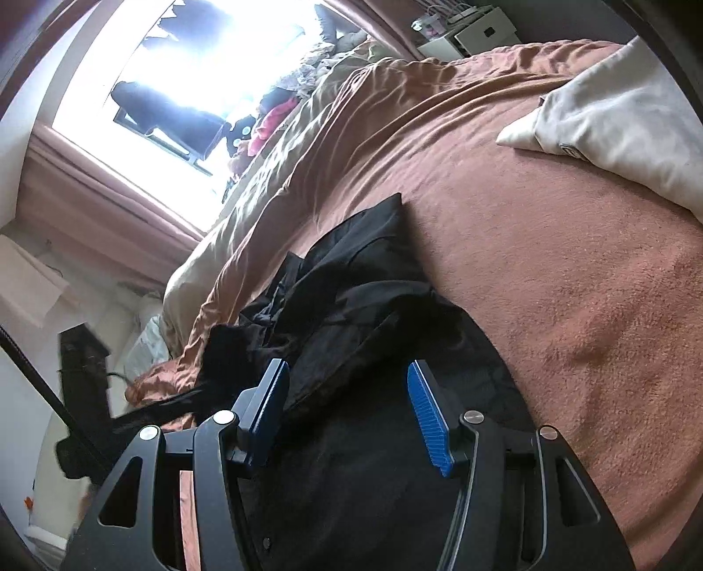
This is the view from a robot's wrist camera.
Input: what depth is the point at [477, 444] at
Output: approx. 6.5 centimetres
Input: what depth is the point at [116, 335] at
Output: approx. 118.4 centimetres
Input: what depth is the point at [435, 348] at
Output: approx. 18.7 centimetres
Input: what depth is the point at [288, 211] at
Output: approx. 59.9 centimetres
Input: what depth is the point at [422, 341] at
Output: approx. 19.5 centimetres
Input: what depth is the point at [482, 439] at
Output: approx. 6.7 centimetres
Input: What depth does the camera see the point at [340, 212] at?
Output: approx. 46.5 centimetres
